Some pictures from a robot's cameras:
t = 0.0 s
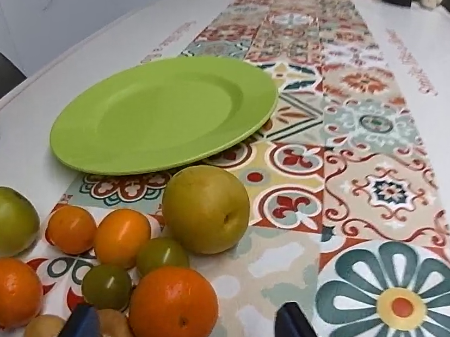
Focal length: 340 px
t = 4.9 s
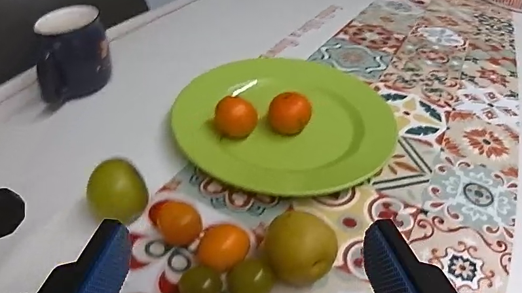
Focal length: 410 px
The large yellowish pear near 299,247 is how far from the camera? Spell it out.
nine inches

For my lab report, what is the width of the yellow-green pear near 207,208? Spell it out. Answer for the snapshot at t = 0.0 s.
two inches

